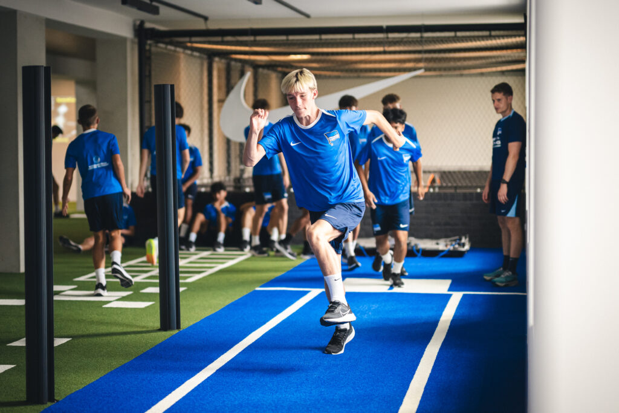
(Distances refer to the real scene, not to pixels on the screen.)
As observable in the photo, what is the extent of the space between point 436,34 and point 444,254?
16.9 feet

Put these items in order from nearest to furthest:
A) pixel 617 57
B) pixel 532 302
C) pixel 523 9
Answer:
pixel 617 57, pixel 532 302, pixel 523 9

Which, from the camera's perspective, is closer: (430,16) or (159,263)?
(159,263)

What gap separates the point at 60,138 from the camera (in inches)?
841

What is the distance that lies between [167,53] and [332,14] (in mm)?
3622

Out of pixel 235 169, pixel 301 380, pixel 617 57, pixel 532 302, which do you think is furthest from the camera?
pixel 235 169

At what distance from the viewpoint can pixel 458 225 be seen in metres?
10.2

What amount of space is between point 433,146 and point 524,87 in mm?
2639

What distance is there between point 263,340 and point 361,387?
1.23m

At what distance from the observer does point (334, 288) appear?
4.44 metres

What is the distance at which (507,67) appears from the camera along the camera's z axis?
15297 millimetres

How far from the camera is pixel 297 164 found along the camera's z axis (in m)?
4.48

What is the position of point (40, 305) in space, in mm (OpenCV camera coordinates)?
(-1291, 476, 3451)

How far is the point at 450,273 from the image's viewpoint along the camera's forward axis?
25.5 feet

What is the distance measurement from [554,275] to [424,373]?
7.55 ft

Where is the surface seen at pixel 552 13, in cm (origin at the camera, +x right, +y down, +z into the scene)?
(60, -48, 177)

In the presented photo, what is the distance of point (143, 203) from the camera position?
35.1 ft

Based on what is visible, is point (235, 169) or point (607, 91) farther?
point (235, 169)

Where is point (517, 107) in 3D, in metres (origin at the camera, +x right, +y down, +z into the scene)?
(5.05, -2.39, 17.42)

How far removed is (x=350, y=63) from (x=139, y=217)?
4.98 m

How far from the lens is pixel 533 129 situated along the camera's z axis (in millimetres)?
2482

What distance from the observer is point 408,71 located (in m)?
14.7

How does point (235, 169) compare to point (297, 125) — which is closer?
point (297, 125)
